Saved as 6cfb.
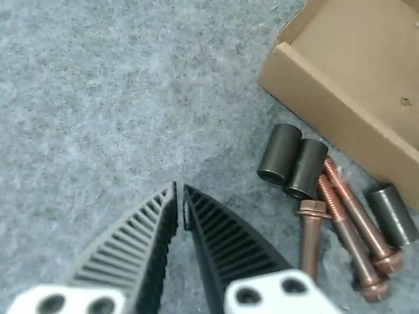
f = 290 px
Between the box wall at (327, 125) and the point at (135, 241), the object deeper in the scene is the box wall at (327, 125).
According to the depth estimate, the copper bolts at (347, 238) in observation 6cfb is 173 mm from the camera.
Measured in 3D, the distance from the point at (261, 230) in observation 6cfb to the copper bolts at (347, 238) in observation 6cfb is 50 mm.
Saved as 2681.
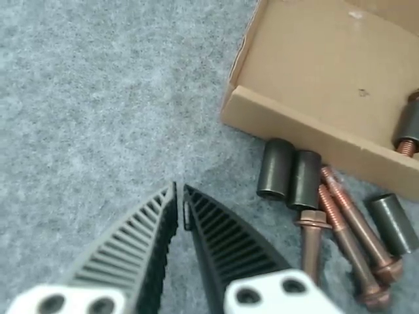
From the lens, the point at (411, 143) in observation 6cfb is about 206 mm away.
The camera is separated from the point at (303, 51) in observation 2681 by 221 mm.
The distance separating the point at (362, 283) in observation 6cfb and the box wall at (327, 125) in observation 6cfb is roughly 93 mm.
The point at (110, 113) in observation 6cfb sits 178 mm from the camera.
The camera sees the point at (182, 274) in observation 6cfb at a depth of 158 mm.
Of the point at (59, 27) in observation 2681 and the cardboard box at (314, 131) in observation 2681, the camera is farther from the point at (59, 27) in observation 2681.
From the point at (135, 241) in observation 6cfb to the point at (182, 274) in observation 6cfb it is 74 mm.
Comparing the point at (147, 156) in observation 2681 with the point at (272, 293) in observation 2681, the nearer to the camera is the point at (272, 293) in observation 2681.
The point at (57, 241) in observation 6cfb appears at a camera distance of 153 mm.
